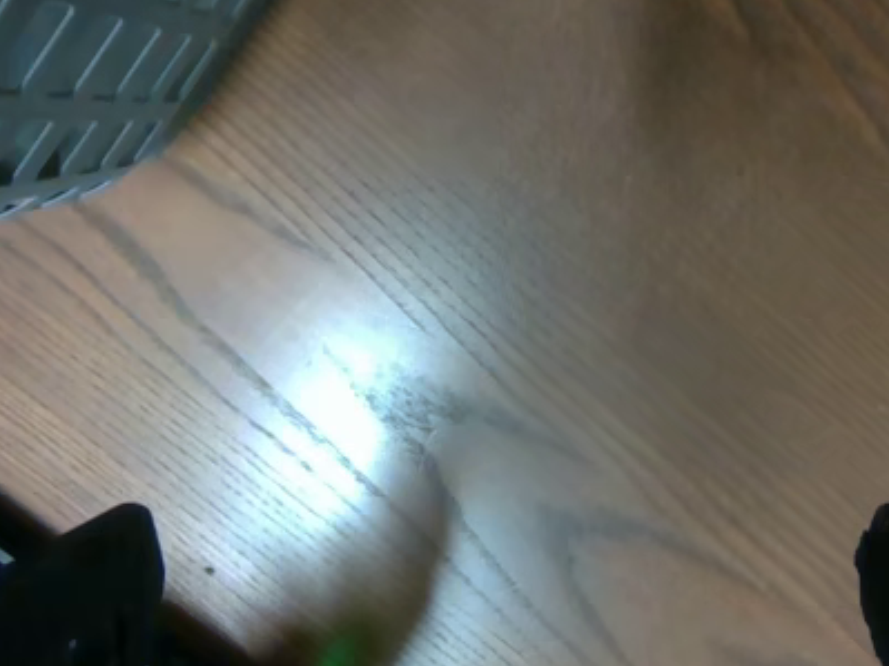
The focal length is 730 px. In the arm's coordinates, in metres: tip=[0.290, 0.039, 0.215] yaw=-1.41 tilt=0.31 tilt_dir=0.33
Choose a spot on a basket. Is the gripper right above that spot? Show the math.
Basket: pixel (7, 25)
Going straight down, the gripper lands at: (527, 293)
Offset right in the picture ≈ -0.117 m
Offset up in the picture ≈ 0.083 m
Picture right, in the arm's axes = (cos(yaw), sin(yaw)) = (cos(-1.41), sin(-1.41)) = (0.160, -0.987)
Picture up, in the arm's axes = (-sin(yaw), cos(yaw)) = (0.987, 0.160)
Move = offset right × picture right + offset up × picture up = -0.117 × (0.160, -0.987) + 0.083 × (0.987, 0.160) = (0.063, 0.129) m
Goal = tip + move = (0.290, 0.039) + (0.063, 0.129) = (0.353, 0.168) m
Distance to move = √(0.063² + 0.129²) = 0.144 m
Lined up (within 0.02 m)? 0.144 ≥ 0.02, so no
